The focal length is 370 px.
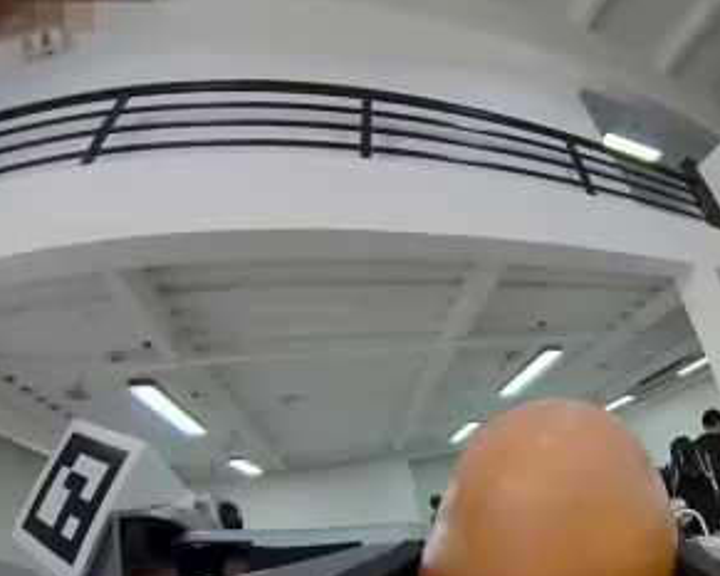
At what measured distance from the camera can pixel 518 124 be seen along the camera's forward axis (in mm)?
2472

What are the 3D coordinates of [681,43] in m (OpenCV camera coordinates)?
(3.731, -3.658, 3.469)

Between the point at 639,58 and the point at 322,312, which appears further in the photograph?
the point at 639,58

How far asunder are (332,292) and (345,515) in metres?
4.272

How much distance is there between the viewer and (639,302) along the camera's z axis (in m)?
2.700

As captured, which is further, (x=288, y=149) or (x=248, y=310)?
(x=248, y=310)

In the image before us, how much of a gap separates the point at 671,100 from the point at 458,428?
5.447m

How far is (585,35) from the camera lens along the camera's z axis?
3.802 m

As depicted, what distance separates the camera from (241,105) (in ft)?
7.319

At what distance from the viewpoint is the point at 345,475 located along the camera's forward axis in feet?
18.003

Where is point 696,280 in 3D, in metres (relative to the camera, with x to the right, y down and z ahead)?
(2.100, -0.157, 1.761)

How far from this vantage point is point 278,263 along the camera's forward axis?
213.6cm

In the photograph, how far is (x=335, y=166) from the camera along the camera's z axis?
5.914ft

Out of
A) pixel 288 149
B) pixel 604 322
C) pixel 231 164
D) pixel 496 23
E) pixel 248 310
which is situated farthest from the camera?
pixel 496 23

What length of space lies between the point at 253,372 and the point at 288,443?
2129 mm

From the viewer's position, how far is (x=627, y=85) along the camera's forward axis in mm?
3272

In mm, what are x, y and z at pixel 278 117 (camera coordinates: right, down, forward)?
(-497, -946, 2239)

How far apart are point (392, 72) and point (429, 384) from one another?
8.687ft

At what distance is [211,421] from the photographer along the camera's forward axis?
394.1cm

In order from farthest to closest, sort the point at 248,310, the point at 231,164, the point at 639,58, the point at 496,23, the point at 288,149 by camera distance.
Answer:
the point at 639,58
the point at 496,23
the point at 248,310
the point at 288,149
the point at 231,164

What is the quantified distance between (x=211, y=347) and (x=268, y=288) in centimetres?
81.3

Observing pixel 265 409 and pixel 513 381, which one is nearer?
pixel 513 381

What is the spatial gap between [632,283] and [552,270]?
0.847m
